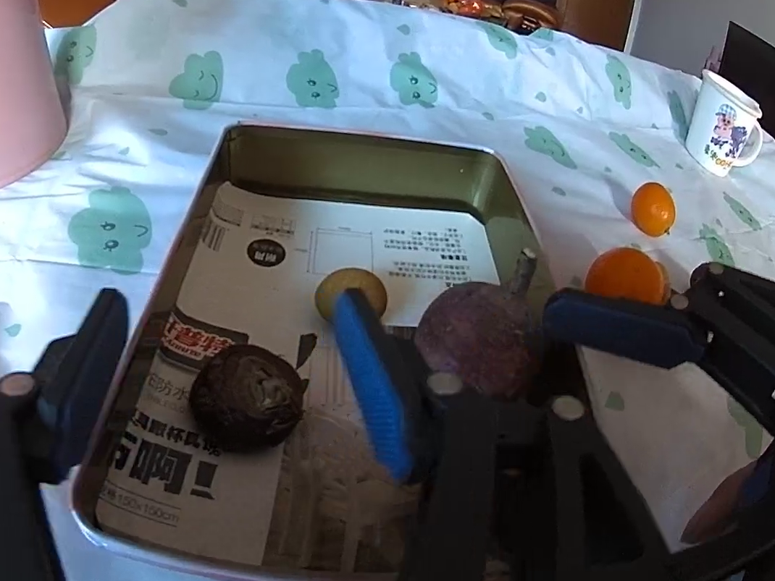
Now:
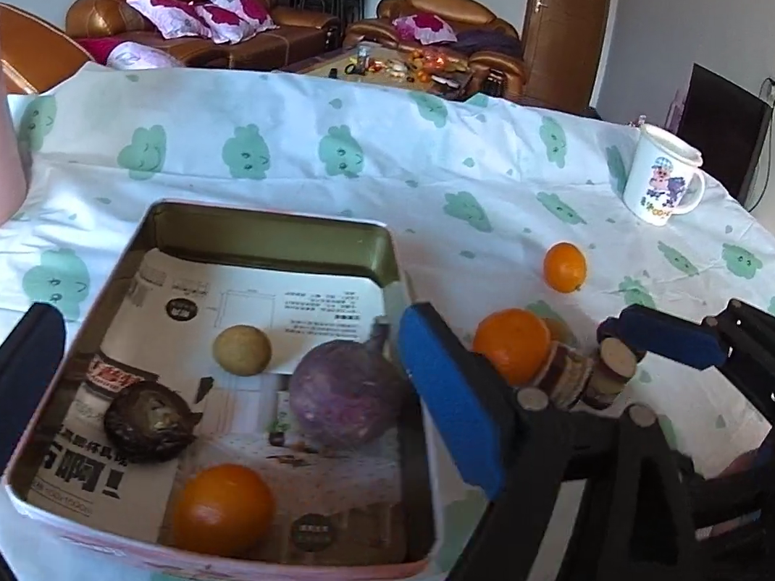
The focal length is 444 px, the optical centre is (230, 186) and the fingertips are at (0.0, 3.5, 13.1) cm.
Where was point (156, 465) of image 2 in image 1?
[258, 452]
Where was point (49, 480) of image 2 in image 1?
[122, 483]
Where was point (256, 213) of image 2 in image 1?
[348, 136]
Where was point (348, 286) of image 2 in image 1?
[449, 223]
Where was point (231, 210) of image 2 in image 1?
[320, 133]
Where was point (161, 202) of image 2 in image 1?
[236, 125]
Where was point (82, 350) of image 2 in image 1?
[158, 309]
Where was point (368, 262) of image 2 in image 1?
[469, 195]
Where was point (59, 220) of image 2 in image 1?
[108, 156]
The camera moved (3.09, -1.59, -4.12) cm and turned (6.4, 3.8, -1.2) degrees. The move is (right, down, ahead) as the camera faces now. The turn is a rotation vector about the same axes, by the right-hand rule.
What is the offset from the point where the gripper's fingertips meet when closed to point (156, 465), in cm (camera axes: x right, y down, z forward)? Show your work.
In image 1: (258, 452)
Lens distortion: too large to triangulate
Depth by eye: about 16.3 cm
Right of the camera: about -3.2 cm
Down from the camera: about 12.1 cm
Offset = (right, down, depth) - fingertips = (-3.2, 12.1, 16.3) - (0.0, 3.5, 13.1) = (-3.2, 8.6, 3.2) cm
Between the fingers? no
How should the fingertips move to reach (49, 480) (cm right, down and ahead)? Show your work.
In image 1: (122, 483)
Lens distortion: too large to triangulate
Depth by eye: about 14.0 cm
Right of the camera: about -7.3 cm
Down from the camera: about 11.9 cm
Offset = (right, down, depth) - fingertips = (-7.3, 11.9, 14.0) - (0.0, 3.5, 13.1) = (-7.3, 8.4, 0.9) cm
Between the fingers? no
